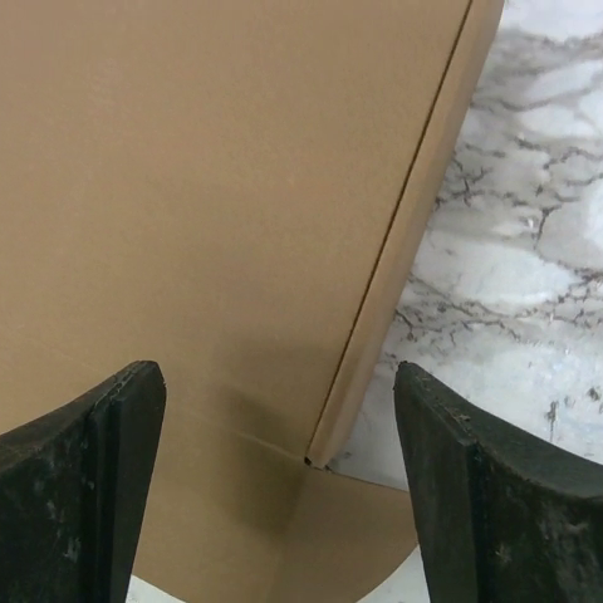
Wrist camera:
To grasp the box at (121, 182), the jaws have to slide left.
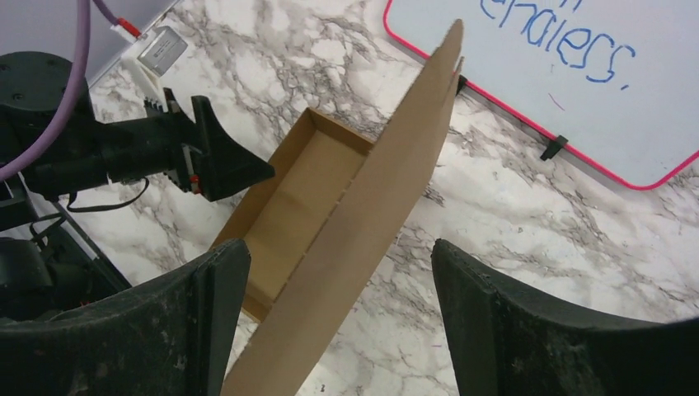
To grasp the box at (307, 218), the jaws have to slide left.
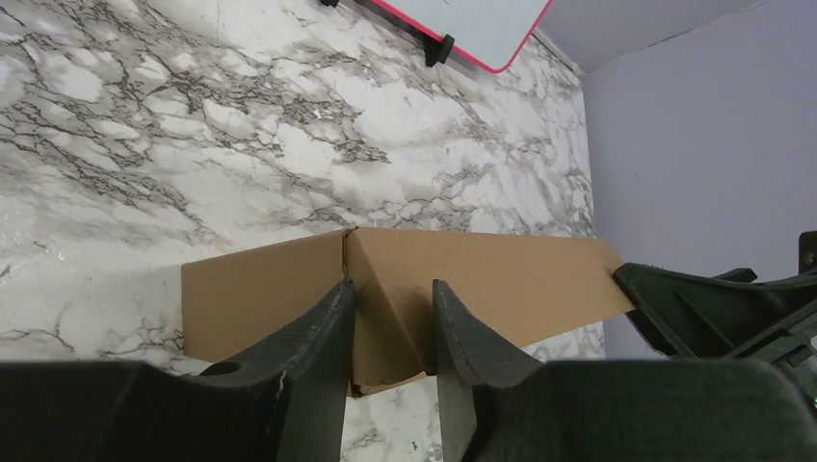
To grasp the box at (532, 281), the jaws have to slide right.
